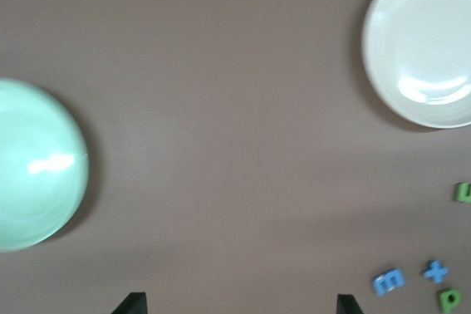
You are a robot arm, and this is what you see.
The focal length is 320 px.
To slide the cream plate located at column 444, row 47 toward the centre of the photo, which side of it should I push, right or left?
right
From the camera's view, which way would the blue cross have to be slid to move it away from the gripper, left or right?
right
